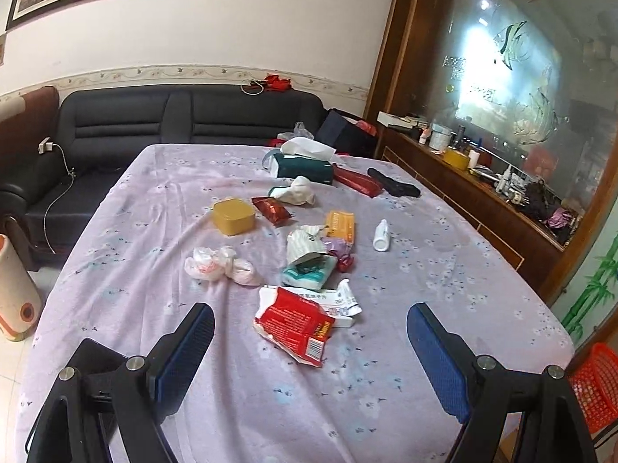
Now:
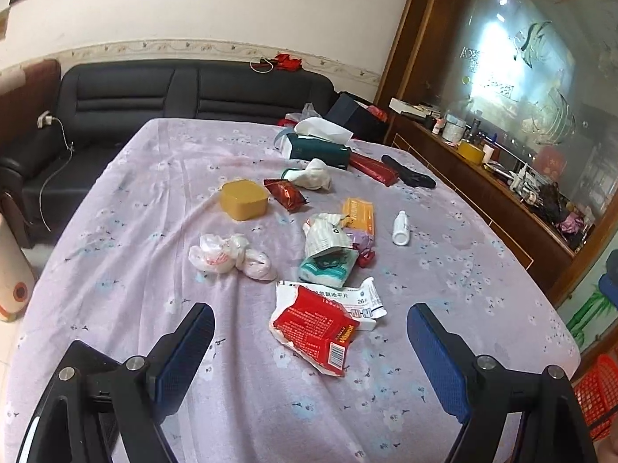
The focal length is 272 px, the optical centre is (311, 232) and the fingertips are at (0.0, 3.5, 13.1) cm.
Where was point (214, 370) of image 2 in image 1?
[204, 360]
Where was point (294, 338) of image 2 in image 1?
[275, 333]
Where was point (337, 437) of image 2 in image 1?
[313, 419]
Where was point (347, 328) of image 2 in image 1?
[323, 324]
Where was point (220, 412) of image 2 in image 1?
[208, 395]
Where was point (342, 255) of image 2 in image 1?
[321, 261]
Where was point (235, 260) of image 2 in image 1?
[224, 268]
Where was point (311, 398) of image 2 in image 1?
[290, 385]
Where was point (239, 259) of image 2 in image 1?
[228, 268]
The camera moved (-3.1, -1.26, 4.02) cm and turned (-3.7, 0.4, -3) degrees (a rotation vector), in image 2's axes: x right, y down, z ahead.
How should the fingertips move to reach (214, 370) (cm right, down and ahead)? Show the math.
In image 1: (204, 360)
Lens distortion: noticeable, but triangulation still works here
Without the rotation = (204, 360) rotated by (3.7, -0.4, 3) degrees = (199, 334)
Shift in y = 334 - 370 = -36 px
Pixels from centre = 334 - 232 = 102 px
Depth = (focal length · move down - pixels from centre · move ahead) / shift = (272 · (-1.26) - 102 · 4.02) / (-36) = (-342.72 - 410.04) / (-36) = -752.76 / (-36) = 20.9 cm
Right of the camera ≈ -8.6 cm
Down from the camera ≈ 12.3 cm
Offset = (right, down, depth) - fingertips = (-8.6, 12.3, 20.9) - (0.0, 3.5, 13.1) = (-8.6, 8.8, 7.8) cm
Would closing now pinch that exact spot? no
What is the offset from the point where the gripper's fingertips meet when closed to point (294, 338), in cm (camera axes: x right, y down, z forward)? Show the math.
In image 1: (275, 333)
Lens distortion: small
Without the rotation = (275, 333) rotated by (3.7, -0.4, 3) degrees = (269, 312)
Shift in y = 312 - 338 = -26 px
Pixels from centre = 312 - 232 = 80 px
Depth = (focal length · move down - pixels from centre · move ahead) / shift = (272 · (-1.26) - 80 · 4.02) / (-26) = (-342.72 - 321.6) / (-26) = -664.32 / (-26) = 25.6 cm
Right of the camera ≈ -1.7 cm
Down from the camera ≈ 10.6 cm
Offset = (right, down, depth) - fingertips = (-1.7, 10.6, 25.6) - (0.0, 3.5, 13.1) = (-1.7, 7.1, 12.5) cm
Would closing now pinch that exact spot? no
